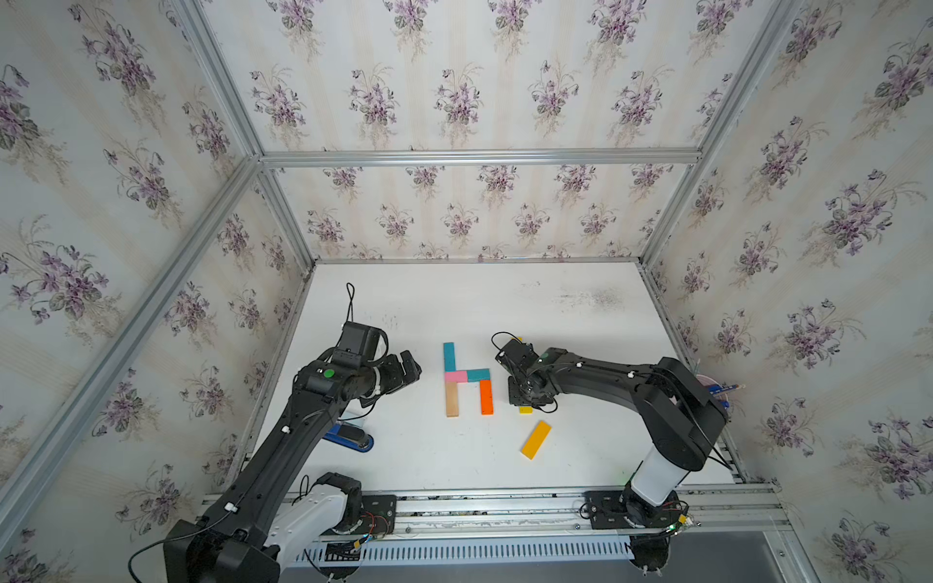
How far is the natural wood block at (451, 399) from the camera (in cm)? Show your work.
True size ~ 9.1 cm
Endpoints: (451, 381), (451, 417)
Size in pixels = 417 - 381 = 36 px
Focal length ~ 360 px
Distance = focal length * true size / size in pixels = 360 * 9.1 / 36 = 91.0 cm
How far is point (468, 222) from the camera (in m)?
1.166
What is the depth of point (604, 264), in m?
1.255
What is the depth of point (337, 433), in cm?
81.1
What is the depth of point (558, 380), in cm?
63.0
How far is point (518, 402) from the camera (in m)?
0.811
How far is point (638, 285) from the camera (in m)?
1.180
